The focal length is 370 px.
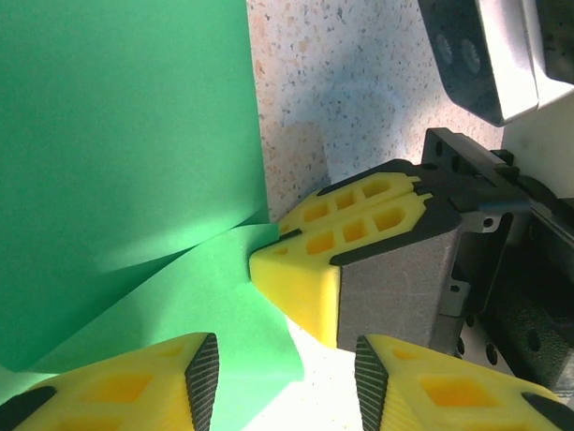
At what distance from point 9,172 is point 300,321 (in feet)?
0.305

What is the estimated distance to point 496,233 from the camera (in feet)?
0.372

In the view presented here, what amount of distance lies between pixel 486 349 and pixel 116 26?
14.6 cm

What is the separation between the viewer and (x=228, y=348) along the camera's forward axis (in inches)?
5.44

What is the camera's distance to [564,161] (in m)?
0.116

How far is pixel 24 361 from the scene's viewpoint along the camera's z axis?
8.6 centimetres

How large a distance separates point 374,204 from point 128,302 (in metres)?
0.084

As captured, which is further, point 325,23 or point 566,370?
point 325,23

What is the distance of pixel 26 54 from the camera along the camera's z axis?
2.91 inches

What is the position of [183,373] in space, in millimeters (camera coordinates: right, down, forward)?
(-20, 30, 68)

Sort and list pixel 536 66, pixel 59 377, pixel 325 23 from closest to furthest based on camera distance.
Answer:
1. pixel 59 377
2. pixel 536 66
3. pixel 325 23

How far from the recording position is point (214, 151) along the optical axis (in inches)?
4.54

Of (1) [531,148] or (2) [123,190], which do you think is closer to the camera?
(2) [123,190]

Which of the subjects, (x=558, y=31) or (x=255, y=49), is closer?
(x=558, y=31)

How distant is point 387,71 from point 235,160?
0.353 feet

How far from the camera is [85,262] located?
0.092 metres

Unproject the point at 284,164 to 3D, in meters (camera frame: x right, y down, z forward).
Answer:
(-0.001, -0.020, 0.141)

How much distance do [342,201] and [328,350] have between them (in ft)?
0.334

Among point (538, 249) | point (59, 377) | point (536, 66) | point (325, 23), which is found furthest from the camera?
point (325, 23)

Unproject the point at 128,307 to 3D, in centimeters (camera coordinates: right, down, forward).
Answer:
(-4.5, 2.6, 10.2)

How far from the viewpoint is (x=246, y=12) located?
0.113 m

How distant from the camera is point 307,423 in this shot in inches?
8.00

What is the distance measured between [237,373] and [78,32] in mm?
126
